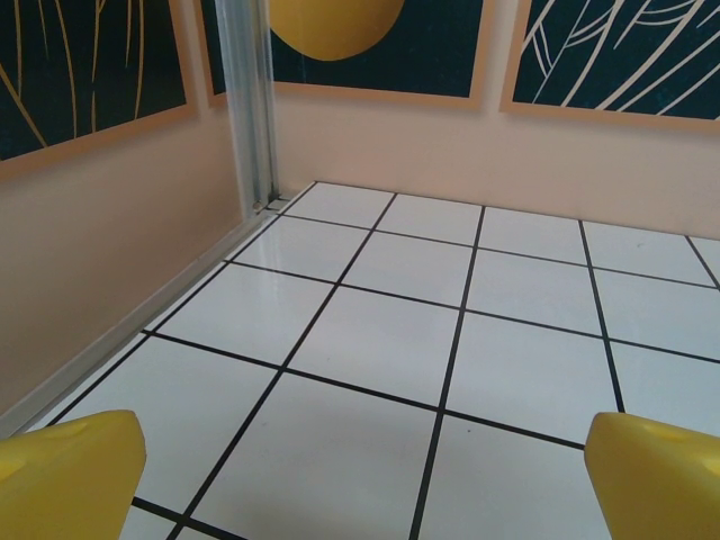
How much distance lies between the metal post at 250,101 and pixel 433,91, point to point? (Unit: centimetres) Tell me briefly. Between the metal post at 250,101 and pixel 433,91, the distance is 20 centimetres.
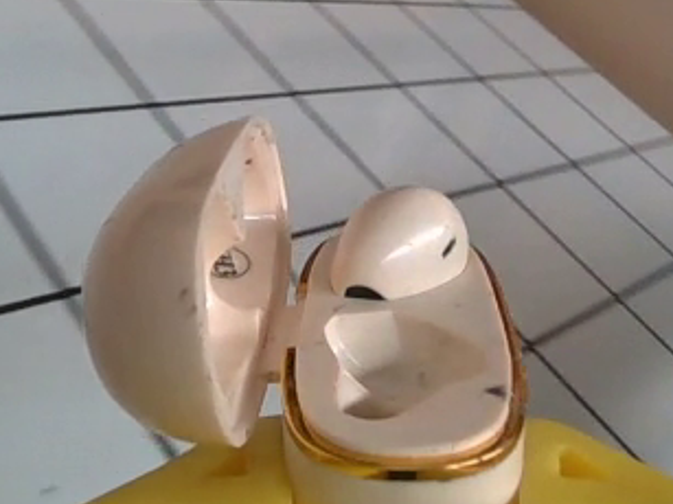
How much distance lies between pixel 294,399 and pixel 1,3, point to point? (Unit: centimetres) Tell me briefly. Between pixel 294,399 and pixel 1,3, the distance is 43 centimetres.
